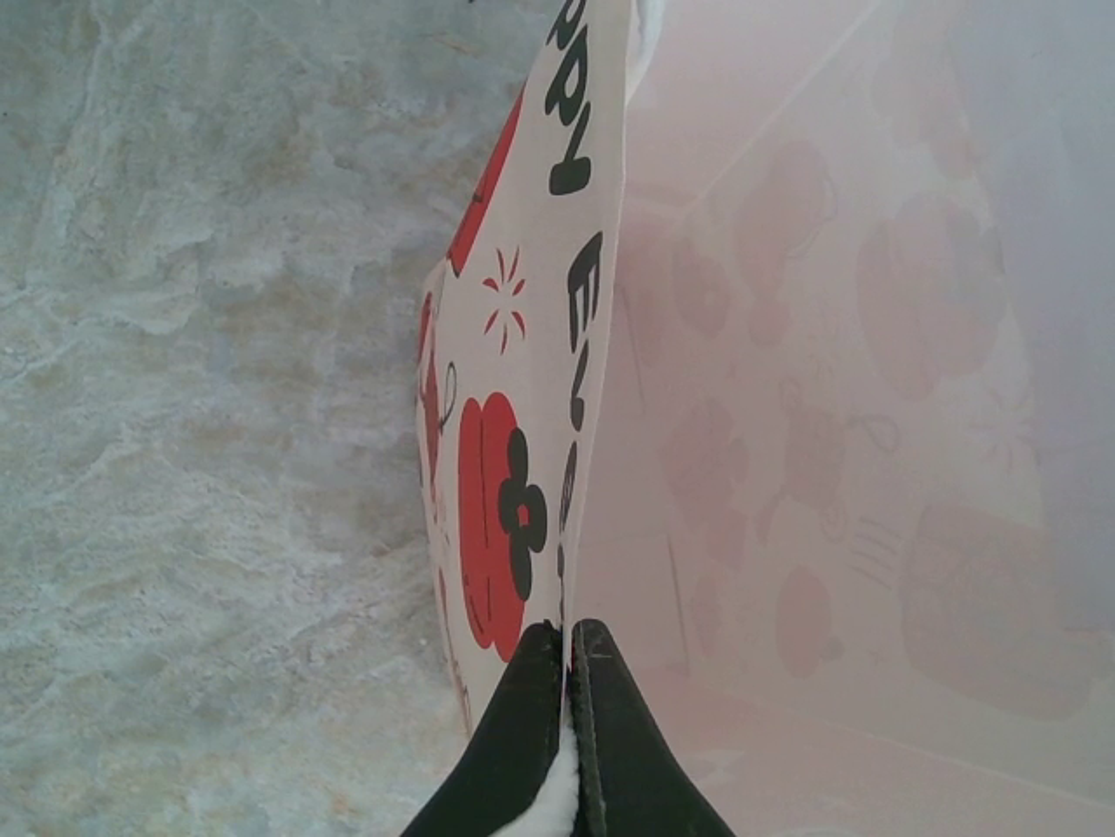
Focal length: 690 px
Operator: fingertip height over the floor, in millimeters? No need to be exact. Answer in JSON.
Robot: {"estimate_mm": 252}
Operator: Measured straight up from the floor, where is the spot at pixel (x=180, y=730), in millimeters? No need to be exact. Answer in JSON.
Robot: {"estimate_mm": 0}
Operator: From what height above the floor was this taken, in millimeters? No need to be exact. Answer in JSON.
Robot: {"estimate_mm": 347}
